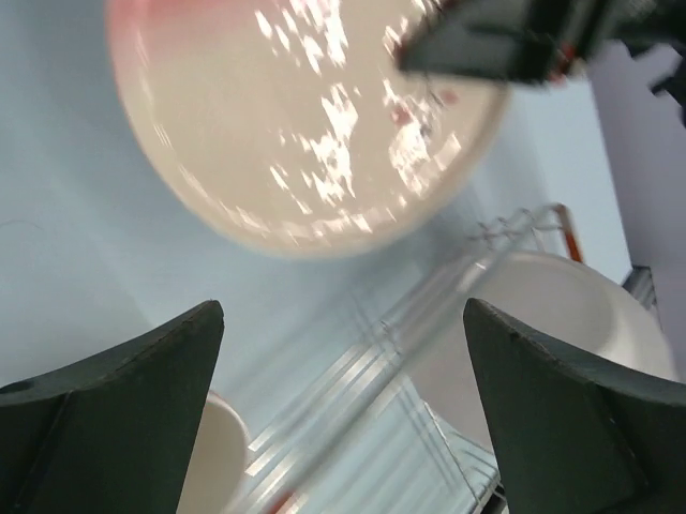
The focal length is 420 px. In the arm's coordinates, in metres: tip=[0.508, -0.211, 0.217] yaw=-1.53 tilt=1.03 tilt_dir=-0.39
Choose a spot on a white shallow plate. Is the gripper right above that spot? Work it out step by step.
White shallow plate: at (272, 109)
Spot straight below the gripper: (198, 289)
Offset right in the image ~ 0.002 m
Offset up in the image ~ 0.091 m
Image right, in the arm's axes = (cos(yaw), sin(yaw)) = (cos(-1.53), sin(-1.53)) = (0.041, -0.999)
Image up, in the arm's axes = (-sin(yaw), cos(yaw)) = (0.999, 0.041)
Move = offset right * image right + offset up * image up = 0.002 * (0.041, -0.999) + 0.091 * (0.999, 0.041) = (0.091, 0.002) m
Target = tip + move = (0.508, -0.211) + (0.091, 0.002) = (0.599, -0.209) m
Distance to move = sqrt(0.091**2 + 0.002**2) = 0.091 m
Lined up (within 0.02 m)? 0.091 >= 0.02, so no
